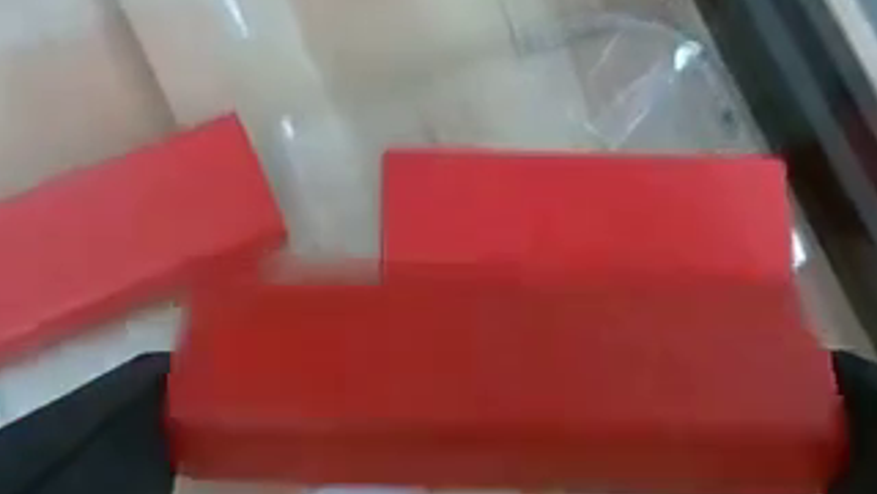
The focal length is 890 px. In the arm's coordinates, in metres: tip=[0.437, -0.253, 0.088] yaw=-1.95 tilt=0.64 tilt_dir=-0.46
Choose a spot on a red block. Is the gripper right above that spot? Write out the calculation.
Red block: pixel (502, 391)
Going straight down, the gripper lands at: (515, 396)
Gap right in the image ≈ -0.004 m
Gap up in the image ≈ -0.001 m
Image right, in the arm's axes = (cos(yaw), sin(yaw)) = (cos(-1.95), sin(-1.95)) = (-0.370, -0.929)
Image up, in the arm's axes = (-sin(yaw), cos(yaw)) = (0.929, -0.370)
Move = gap right × image right + gap up × image up = -0.004 × (-0.370, -0.929) + (-0.001) × (0.929, -0.370) = (0.001, 0.004) m
Goal = tip + move = (0.437, -0.253) + (0.001, 0.004) = (0.438, -0.249) m
Length of the move = √(0.001² + 0.004²) = 0.004 m
Lined up (within 0.02 m)? 0.004 < 0.02, so yes
